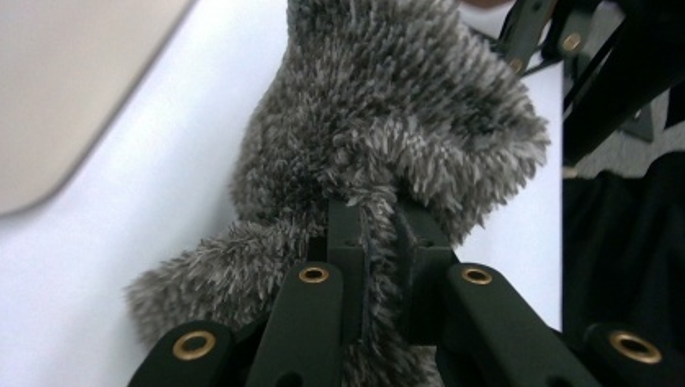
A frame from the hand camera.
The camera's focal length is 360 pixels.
Give me the direct distance from the cloth @ <388, 121> to point <576, 136>. Tell me briefly.
Answer: My estimate is 48.9 cm.
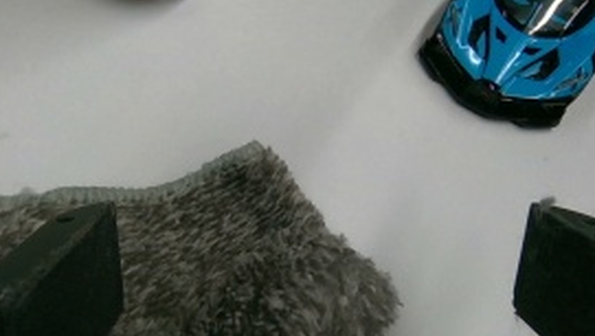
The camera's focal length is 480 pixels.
Give me the direct distance from point <565, 121> to point <117, 77>. Tell me briefly.
Answer: My estimate is 19.6 cm.
